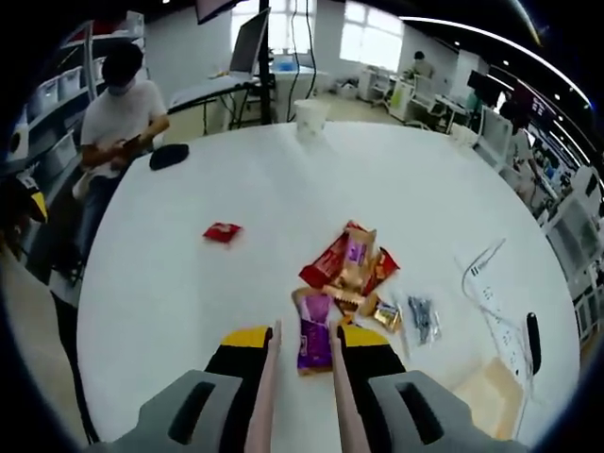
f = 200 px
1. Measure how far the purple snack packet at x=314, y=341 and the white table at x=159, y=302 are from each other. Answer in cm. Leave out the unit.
17.1
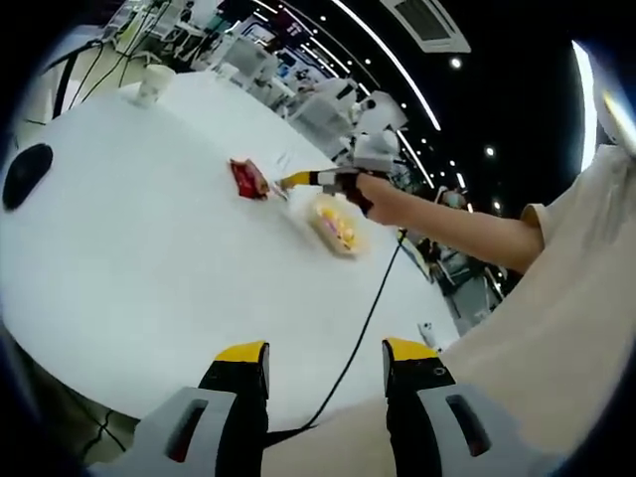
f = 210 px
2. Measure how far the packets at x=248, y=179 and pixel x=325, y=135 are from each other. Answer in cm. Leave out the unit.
159.0
